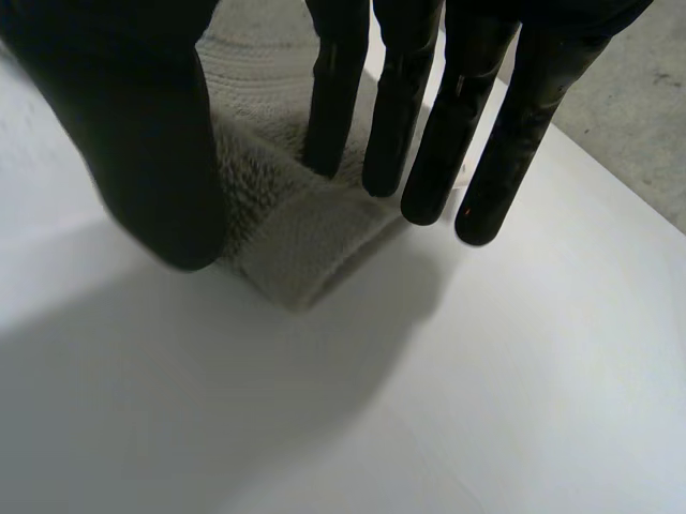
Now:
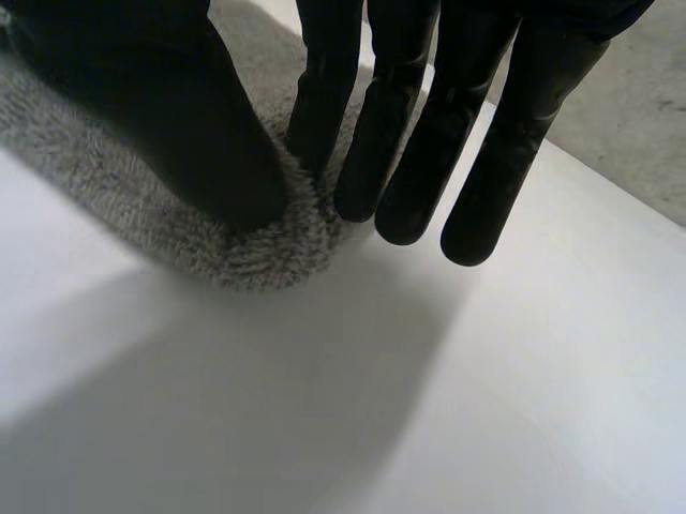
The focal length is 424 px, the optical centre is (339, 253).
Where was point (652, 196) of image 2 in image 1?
[633, 177]
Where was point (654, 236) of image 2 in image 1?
[626, 218]
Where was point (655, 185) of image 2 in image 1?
[638, 166]
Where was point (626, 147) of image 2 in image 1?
[614, 121]
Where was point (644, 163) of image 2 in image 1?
[630, 140]
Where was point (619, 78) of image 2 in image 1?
[616, 44]
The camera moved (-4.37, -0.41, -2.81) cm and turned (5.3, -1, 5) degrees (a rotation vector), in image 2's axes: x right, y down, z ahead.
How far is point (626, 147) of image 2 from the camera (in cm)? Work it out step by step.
In image 1: (614, 121)
Lens distortion: small
Without the rotation = (614, 121) rotated by (-5.3, 1, -5) degrees = (606, 139)
Shift in x = 606 − 626 = -20 px
Pixels from centre = 606 − 339 = 267 px
Depth = (focal length × move right − pixels from centre × move ahead) / shift = (424 × (-4.37) − 267 × (-2.81)) / (-20) = (-1852.88 − (-750.27)) / (-20) = -1102.61 / (-20) = 55.1 cm
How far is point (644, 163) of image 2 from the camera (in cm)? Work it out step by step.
In image 1: (630, 140)
Lens distortion: small
Without the rotation = (630, 140) rotated by (-5.3, 1, -5) degrees = (625, 155)
Shift in x = 625 − 644 = -19 px
Pixels from centre = 625 − 339 = 286 px
Depth = (focal length × move right − pixels from centre × move ahead) / shift = (424 × (-4.37) − 286 × (-2.81)) / (-19) = (-1852.88 − (-803.66)) / (-19) = -1049.22 / (-19) = 55.2 cm
